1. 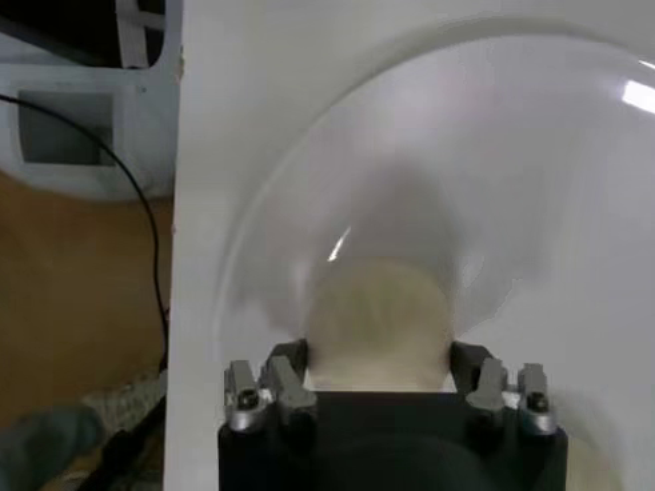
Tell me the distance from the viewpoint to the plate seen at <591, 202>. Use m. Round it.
around 0.23 m
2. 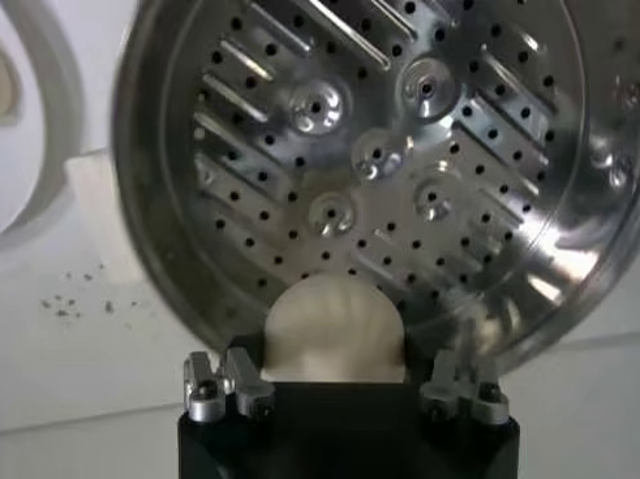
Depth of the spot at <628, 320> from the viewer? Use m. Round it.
around 0.55 m
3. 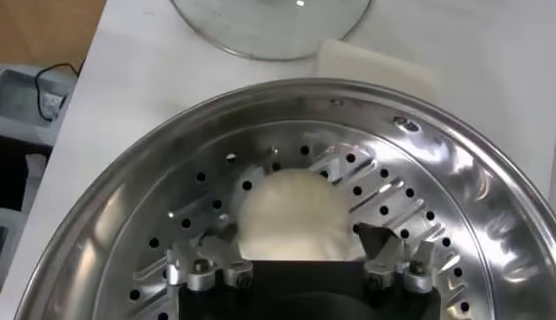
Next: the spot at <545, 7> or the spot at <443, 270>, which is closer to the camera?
the spot at <443, 270>
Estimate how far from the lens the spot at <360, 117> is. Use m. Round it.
around 0.23 m
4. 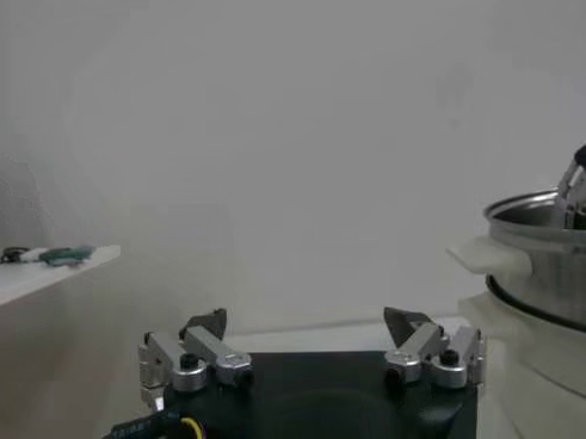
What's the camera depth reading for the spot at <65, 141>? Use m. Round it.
around 0.72 m
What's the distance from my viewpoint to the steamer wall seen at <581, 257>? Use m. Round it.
around 0.27 m
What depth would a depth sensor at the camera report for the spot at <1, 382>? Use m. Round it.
around 0.83 m
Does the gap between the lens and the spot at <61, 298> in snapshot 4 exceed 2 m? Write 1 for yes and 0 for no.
0
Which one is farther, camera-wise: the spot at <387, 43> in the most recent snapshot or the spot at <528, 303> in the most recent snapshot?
the spot at <387, 43> in the most recent snapshot
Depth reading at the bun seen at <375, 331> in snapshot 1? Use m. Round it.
around 0.23 m
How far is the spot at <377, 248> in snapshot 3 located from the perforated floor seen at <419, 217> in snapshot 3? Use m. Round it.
around 0.08 m
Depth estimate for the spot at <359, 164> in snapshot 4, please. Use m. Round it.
around 0.67 m
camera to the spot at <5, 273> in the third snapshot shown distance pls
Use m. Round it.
around 0.83 m
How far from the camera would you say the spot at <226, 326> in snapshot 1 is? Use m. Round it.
around 0.23 m
